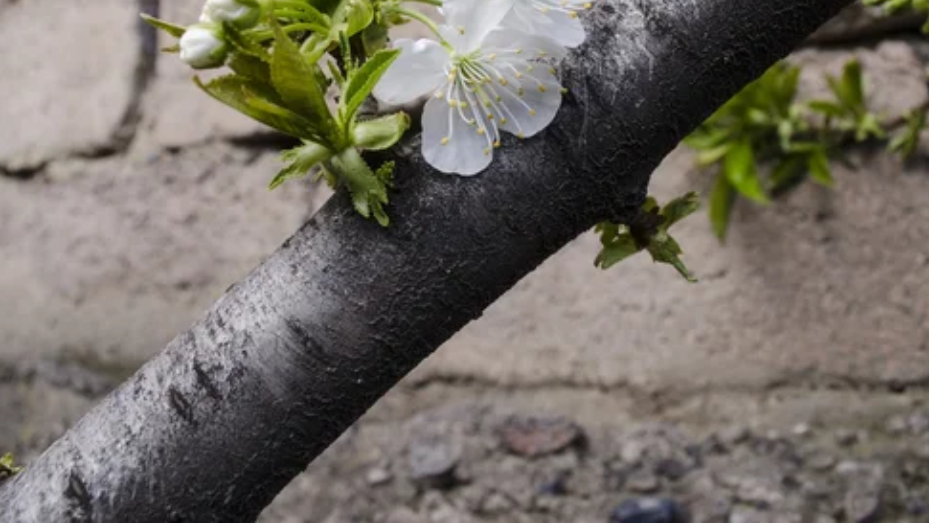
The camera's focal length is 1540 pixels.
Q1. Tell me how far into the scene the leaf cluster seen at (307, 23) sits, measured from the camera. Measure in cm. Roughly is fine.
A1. 31 centimeters

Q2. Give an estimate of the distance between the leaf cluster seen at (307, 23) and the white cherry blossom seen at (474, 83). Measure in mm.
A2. 36 millimeters

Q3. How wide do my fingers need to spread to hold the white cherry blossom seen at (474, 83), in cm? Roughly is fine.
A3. 3 centimeters

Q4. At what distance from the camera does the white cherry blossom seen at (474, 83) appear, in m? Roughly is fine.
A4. 0.31 meters

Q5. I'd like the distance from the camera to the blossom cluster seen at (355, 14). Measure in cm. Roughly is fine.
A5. 30 centimeters

